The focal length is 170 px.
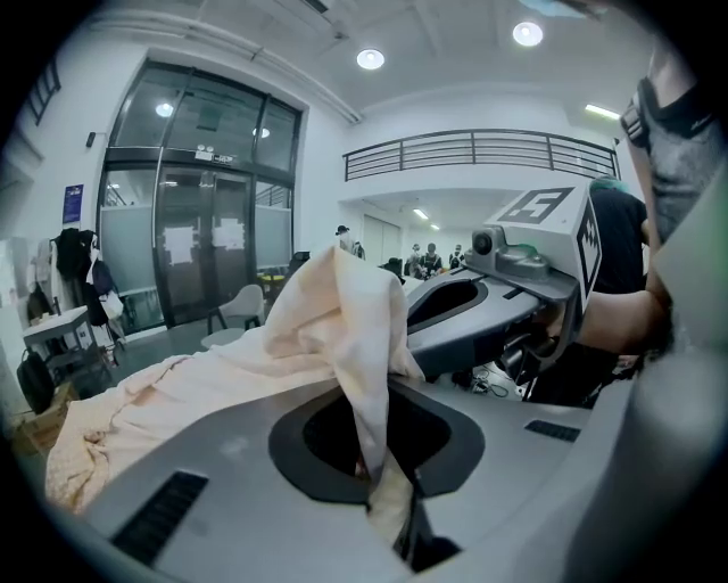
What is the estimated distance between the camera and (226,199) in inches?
87.83

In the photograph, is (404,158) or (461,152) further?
(404,158)

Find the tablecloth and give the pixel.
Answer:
(330, 330)

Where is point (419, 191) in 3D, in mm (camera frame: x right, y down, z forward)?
(1069, -2098, 3235)

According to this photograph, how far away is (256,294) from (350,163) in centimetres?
429.6

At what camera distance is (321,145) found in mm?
3249

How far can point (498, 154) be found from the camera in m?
2.233

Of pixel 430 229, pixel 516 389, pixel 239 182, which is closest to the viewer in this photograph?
pixel 516 389

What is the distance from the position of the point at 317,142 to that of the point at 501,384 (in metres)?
5.282

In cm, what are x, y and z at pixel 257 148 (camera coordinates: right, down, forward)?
(-216.5, -280.8, 243.2)

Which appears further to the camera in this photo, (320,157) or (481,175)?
(320,157)

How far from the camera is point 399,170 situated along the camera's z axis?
10.707ft

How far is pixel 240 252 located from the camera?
8.702ft

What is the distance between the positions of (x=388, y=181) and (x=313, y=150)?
185.2cm

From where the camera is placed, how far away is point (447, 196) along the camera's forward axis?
3309 millimetres

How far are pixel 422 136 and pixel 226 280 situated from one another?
15.738 ft

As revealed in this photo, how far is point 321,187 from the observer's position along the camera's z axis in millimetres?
3570

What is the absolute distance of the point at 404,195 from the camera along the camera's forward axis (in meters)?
3.574
